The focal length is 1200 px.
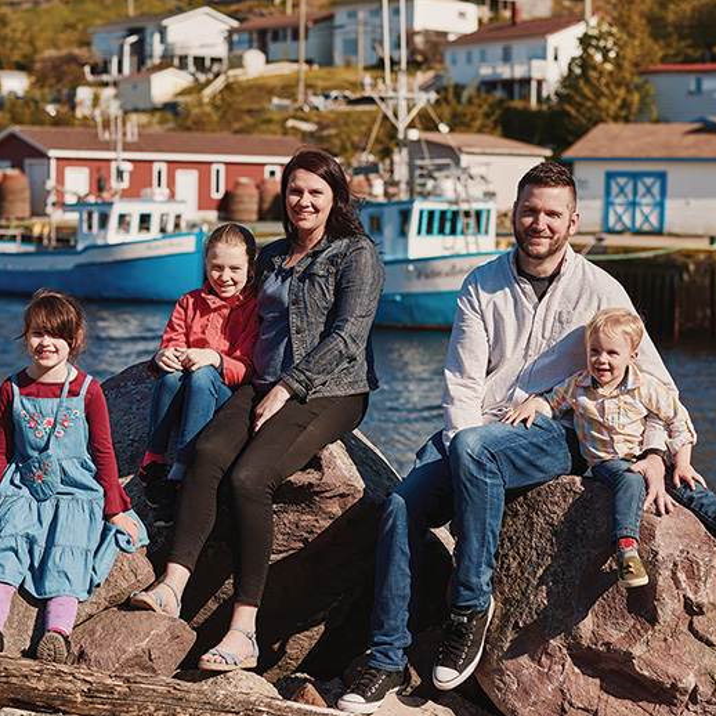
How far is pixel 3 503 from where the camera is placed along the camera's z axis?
16.0 ft

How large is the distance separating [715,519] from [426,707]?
4.45ft

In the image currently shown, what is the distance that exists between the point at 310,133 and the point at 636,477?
171 ft

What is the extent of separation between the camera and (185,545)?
185 inches

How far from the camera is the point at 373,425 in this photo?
57.6 feet

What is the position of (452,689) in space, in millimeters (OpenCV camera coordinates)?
(381, 1330, 4849)

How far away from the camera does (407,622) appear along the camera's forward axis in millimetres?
4614

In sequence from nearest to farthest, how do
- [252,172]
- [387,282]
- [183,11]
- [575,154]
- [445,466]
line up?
1. [445,466]
2. [387,282]
3. [575,154]
4. [252,172]
5. [183,11]

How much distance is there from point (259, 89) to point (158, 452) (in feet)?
203

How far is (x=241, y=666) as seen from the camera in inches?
178

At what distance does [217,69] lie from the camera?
7348 cm

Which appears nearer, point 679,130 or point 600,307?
point 600,307

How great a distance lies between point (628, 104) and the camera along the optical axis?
43508mm

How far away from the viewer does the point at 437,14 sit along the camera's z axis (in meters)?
72.4

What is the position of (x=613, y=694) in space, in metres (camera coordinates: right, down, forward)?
(0.98, 1.30, 4.64)

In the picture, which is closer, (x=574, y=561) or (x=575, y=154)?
(x=574, y=561)

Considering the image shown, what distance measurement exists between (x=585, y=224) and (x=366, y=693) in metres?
31.4

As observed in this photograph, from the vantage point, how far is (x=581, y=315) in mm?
4923

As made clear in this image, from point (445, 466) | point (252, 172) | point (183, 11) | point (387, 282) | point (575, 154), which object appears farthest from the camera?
point (183, 11)

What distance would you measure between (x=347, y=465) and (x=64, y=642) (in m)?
1.40

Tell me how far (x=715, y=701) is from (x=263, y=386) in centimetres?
217

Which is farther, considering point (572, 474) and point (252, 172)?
point (252, 172)

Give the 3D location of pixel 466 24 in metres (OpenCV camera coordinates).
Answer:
(6.73, -20.71, 74.16)
